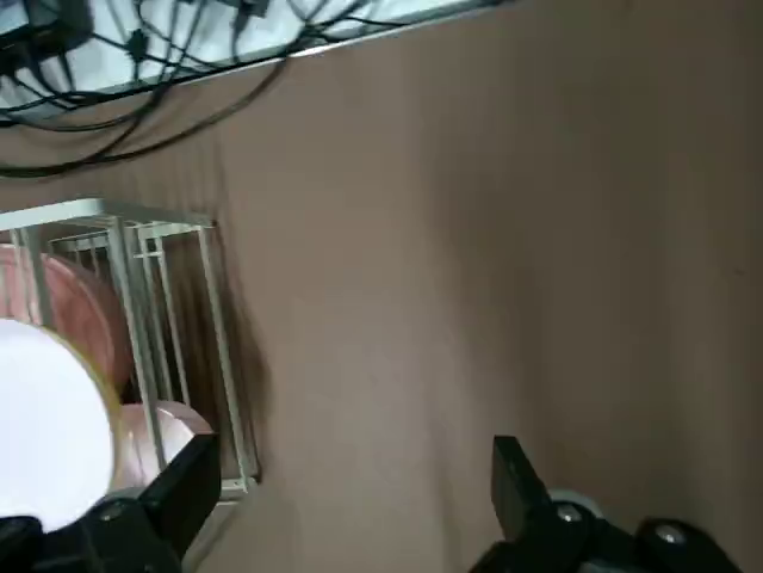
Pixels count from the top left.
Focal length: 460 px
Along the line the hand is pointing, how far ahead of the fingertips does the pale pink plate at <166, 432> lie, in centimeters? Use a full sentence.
Moving straight along its axis, the tool tip reaches the level of the pale pink plate at <166, 432> after 22.9 cm.
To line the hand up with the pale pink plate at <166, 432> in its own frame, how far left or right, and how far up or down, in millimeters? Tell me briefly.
Move 184 mm to the left and 100 mm down.
